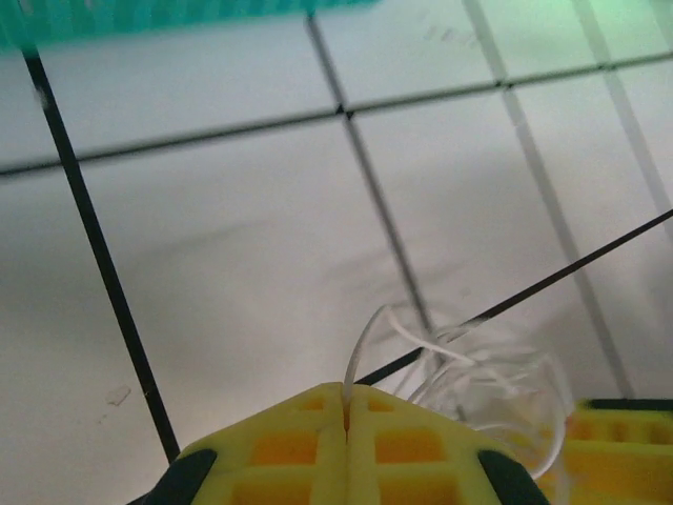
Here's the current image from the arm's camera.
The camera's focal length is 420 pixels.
- farther from camera: the table located at x=231, y=242 or pixel x=541, y=421?
- pixel x=541, y=421
- Along the viewing direction, how far away is pixel x=559, y=431, in centimetres?
- 16 centimetres
- From the camera, how far is pixel x=253, y=293, in centimetres?
- 14 centimetres
- Pixel x=343, y=409 is how far from the camera, in centimetres?
- 8 centimetres
